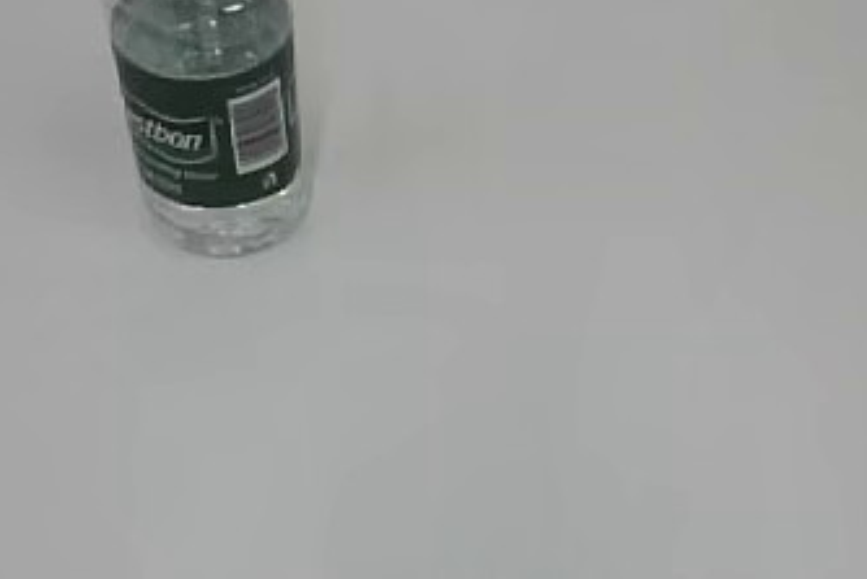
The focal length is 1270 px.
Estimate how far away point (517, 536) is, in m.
0.403
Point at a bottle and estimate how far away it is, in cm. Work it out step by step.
Position in the image: (206, 89)
Edge pixels: (121, 86), (294, 64)
Size in pixels = √((294 − 121)² + (86 − 64)²) = 174 px
True size ≈ 5.6 cm
Depth = focal length × true size ÷ size in pixels = 1270 × 5.6 ÷ 174 = 40.9 cm
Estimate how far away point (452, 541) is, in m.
0.400
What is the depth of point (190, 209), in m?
0.448
